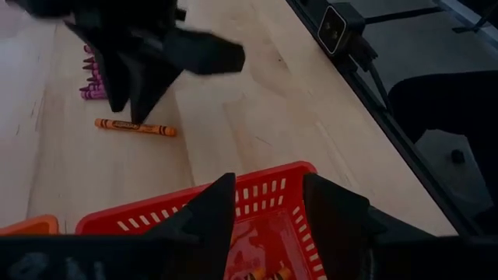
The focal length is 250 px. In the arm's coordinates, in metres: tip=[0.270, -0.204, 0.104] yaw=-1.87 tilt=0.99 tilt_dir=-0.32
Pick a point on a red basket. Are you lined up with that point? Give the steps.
Red basket: at (272, 242)
Where the gripper would land if lowered vertically: (259, 250)
Offset right in the image ~ 0.011 m
Offset up in the image ~ 0.005 m
Image right, in the arm's axes = (cos(yaw), sin(yaw)) = (cos(-1.87), sin(-1.87)) = (-0.295, -0.956)
Image up, in the arm's axes = (-sin(yaw), cos(yaw)) = (0.956, -0.295)
Move = offset right * image right + offset up * image up = 0.011 * (-0.295, -0.956) + 0.005 * (0.956, -0.295) = (0.002, -0.012) m
Target = tip + move = (0.270, -0.204) + (0.002, -0.012) = (0.272, -0.216) m
Distance to move = sqrt(0.002**2 + (-0.012)**2) = 0.012 m
Lined up (within 0.02 m)? 0.012 < 0.02, so yes
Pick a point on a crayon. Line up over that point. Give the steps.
Crayon: at (104, 124)
Where the gripper would land if lowered vertically: (259, 250)
Offset right in the image ~ -0.157 m
Offset up in the image ~ 0.119 m
Image right, in the arm's axes = (cos(yaw), sin(yaw)) = (cos(-1.87), sin(-1.87)) = (-0.295, -0.956)
Image up, in the arm's axes = (-sin(yaw), cos(yaw)) = (0.956, -0.295)
Move = offset right * image right + offset up * image up = -0.157 * (-0.295, -0.956) + 0.119 * (0.956, -0.295) = (0.160, 0.115) m
Target = tip + move = (0.270, -0.204) + (0.160, 0.115) = (0.430, -0.089) m
Distance to move = sqrt(0.160**2 + 0.115**2) = 0.197 m
Lined up to begin with (within 0.02 m)? 0.197 >= 0.02, so no
